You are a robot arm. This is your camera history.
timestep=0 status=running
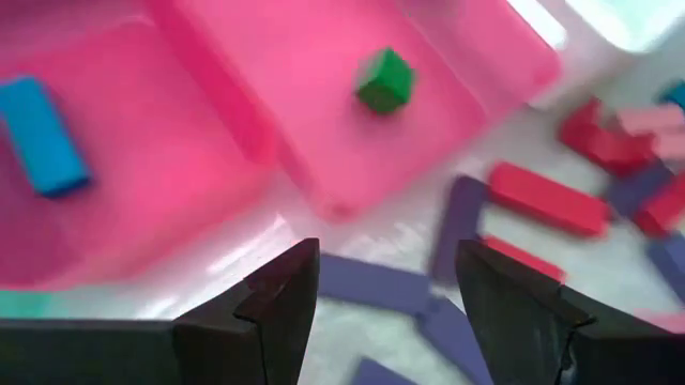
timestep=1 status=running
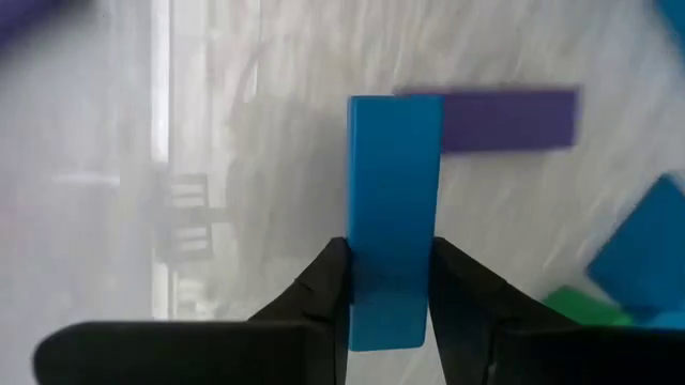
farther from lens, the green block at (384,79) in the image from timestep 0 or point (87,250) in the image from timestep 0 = green block at (384,79) in the image from timestep 0
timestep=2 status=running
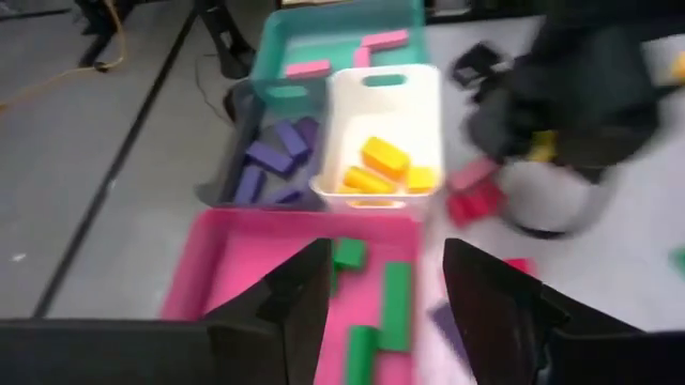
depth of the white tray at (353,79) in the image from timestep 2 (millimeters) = 466
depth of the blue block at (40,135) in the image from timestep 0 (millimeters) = 197
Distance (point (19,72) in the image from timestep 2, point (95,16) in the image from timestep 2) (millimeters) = 637
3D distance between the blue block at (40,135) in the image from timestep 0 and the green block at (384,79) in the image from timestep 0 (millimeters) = 211
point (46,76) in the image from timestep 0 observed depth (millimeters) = 225
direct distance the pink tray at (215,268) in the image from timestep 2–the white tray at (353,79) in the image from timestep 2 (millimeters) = 302
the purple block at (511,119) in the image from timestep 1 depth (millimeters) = 132
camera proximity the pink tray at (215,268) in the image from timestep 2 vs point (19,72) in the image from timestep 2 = pink tray at (215,268) in the image from timestep 2
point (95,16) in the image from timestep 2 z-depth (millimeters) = 2230
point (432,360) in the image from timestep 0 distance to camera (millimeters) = 214
